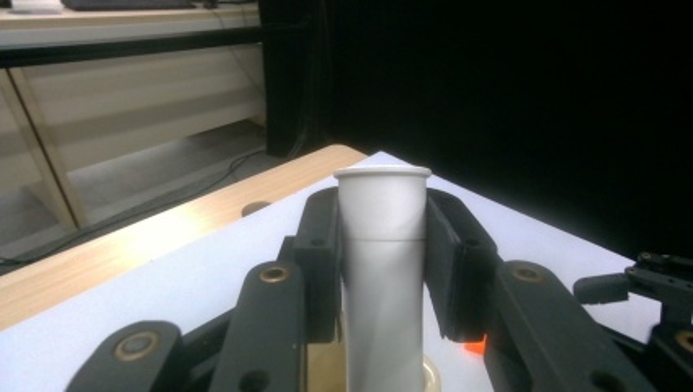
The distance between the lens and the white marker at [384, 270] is 86mm.
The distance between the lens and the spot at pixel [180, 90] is 1472mm.
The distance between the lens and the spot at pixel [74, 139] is 1231mm.
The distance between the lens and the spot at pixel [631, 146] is 697mm.
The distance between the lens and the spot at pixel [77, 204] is 1306mm.
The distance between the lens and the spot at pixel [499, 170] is 934mm.
